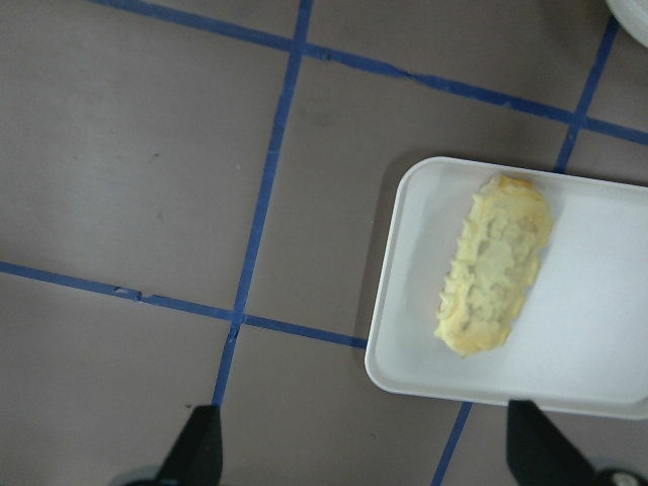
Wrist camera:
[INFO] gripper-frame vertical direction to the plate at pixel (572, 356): down
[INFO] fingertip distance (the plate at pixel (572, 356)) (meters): 0.365
